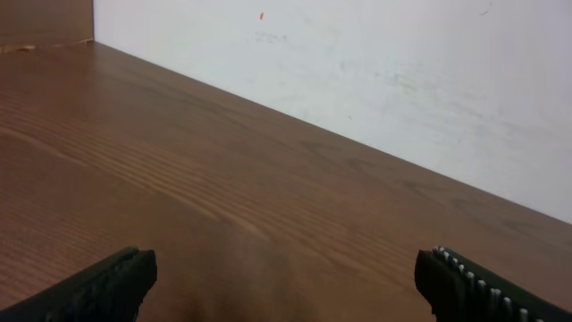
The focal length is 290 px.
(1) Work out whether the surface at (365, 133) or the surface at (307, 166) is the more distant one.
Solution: The surface at (365, 133) is more distant.
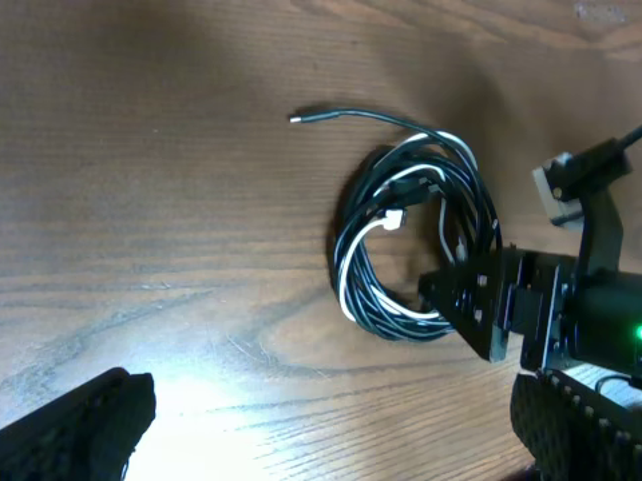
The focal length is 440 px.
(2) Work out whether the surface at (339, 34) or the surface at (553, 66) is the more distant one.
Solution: The surface at (553, 66) is more distant.
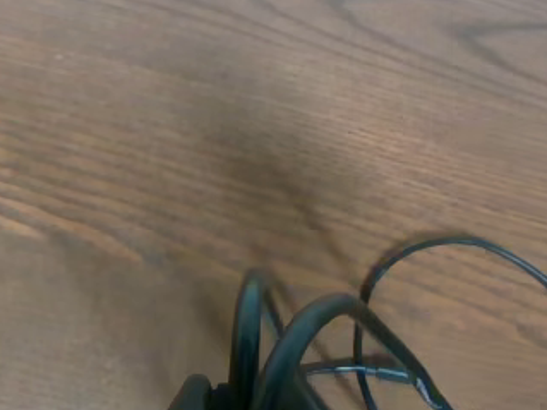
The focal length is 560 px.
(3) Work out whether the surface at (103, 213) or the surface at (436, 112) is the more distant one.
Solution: The surface at (436, 112) is more distant.
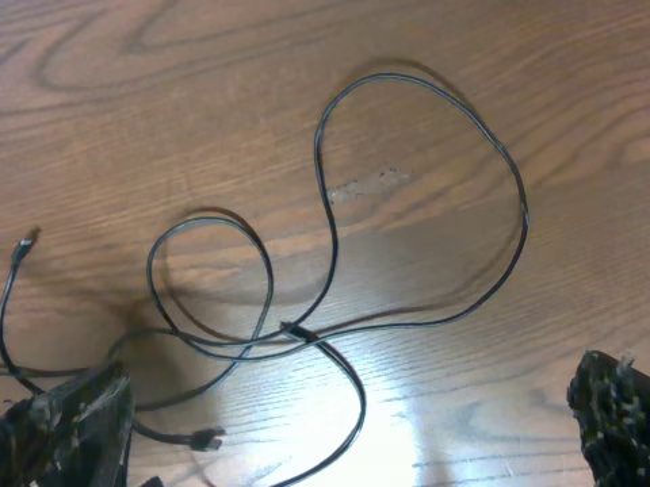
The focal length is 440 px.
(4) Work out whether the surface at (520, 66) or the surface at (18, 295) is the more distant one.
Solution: The surface at (18, 295) is more distant.
